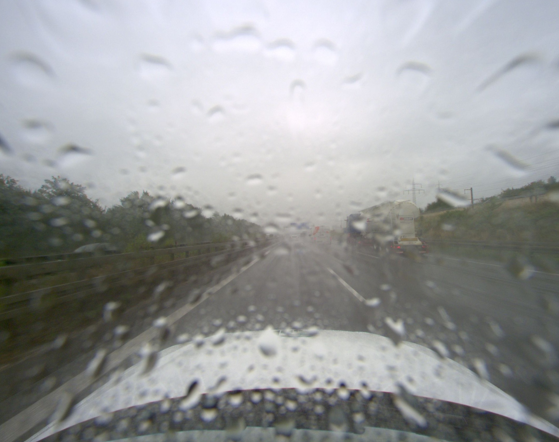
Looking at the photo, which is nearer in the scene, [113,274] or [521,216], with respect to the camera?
[113,274]

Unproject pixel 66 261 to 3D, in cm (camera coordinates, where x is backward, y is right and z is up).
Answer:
(-490, -395, -75)

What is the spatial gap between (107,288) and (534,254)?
705 inches

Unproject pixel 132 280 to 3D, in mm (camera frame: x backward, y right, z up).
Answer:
(-6336, -3576, -1444)

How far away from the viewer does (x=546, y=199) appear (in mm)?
20469

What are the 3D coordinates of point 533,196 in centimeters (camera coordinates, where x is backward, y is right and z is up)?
(-2125, 2198, 210)

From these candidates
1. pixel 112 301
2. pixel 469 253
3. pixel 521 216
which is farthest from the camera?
pixel 521 216

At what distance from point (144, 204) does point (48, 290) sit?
53.4 metres

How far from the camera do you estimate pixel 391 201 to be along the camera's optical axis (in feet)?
54.5

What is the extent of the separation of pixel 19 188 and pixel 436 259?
131 ft

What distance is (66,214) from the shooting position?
34.2 meters

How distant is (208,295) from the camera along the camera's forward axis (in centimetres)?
661

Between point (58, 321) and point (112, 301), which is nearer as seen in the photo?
point (58, 321)

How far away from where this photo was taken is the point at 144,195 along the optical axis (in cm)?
5434

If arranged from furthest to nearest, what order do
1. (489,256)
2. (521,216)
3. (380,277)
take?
(521,216) → (489,256) → (380,277)

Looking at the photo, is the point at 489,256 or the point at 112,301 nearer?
the point at 112,301

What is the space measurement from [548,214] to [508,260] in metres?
7.63

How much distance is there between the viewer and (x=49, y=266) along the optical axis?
14.8ft

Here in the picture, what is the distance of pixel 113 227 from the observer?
140 feet

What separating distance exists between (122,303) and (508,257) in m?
18.1

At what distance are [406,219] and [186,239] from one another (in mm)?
14789

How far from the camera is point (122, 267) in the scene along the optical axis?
22.1 feet

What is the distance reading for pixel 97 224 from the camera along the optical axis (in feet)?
135
